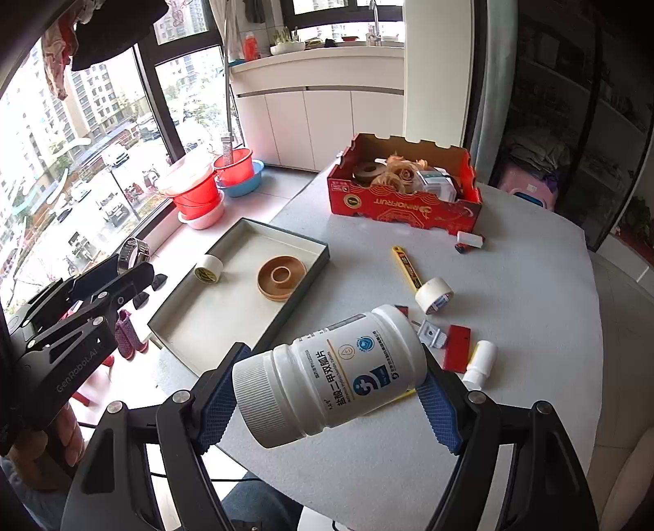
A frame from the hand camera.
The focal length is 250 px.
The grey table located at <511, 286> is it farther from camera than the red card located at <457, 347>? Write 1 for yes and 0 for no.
1
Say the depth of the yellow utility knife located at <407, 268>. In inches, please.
about 15.7 inches
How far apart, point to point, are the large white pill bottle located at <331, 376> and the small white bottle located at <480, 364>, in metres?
about 0.281 metres
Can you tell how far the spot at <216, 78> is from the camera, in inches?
about 47.1 inches
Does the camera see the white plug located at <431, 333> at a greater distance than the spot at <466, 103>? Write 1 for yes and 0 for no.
0
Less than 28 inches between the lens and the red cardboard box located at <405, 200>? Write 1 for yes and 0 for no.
1
